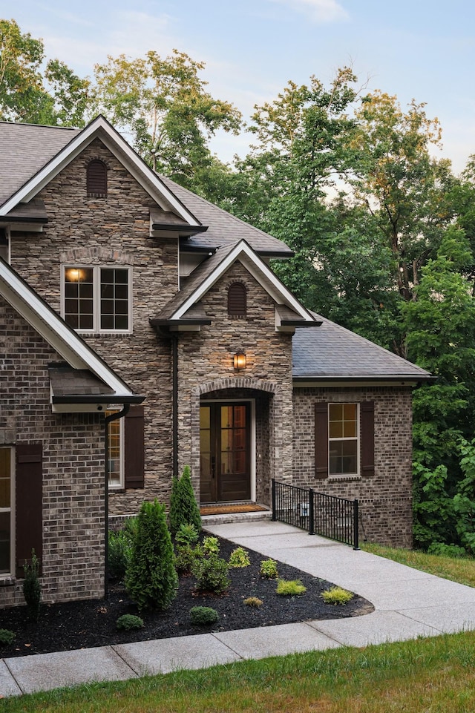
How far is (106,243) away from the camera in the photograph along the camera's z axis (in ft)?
54.0

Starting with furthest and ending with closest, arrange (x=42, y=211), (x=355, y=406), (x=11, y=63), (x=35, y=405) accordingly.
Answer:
(x=11, y=63), (x=355, y=406), (x=42, y=211), (x=35, y=405)

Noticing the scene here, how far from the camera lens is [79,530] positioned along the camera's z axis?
1059 centimetres

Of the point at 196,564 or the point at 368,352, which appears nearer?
the point at 196,564

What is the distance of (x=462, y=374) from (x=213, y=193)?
14.2m

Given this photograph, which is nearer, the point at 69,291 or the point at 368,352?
the point at 69,291

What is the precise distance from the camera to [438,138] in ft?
115

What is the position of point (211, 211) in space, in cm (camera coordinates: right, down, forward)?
(-69, -384, 1998)

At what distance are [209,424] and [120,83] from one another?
2353 cm

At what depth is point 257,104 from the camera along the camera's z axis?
33.5 m

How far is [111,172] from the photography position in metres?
16.5

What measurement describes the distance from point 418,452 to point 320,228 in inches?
358

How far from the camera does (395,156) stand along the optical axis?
112 ft

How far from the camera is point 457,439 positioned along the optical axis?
21531 millimetres

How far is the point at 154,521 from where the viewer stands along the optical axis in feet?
33.6

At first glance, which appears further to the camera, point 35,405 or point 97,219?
point 97,219

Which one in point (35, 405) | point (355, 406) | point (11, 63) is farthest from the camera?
point (11, 63)

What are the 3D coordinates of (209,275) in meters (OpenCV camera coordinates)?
(-0.60, -1.74, 16.31)

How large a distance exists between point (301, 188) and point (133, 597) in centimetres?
1905

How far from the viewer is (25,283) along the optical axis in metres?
10.0

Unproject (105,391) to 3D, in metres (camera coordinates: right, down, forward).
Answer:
(-1.80, 0.48, 10.38)

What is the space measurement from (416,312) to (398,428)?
4.69 meters

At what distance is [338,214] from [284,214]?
6.42 metres
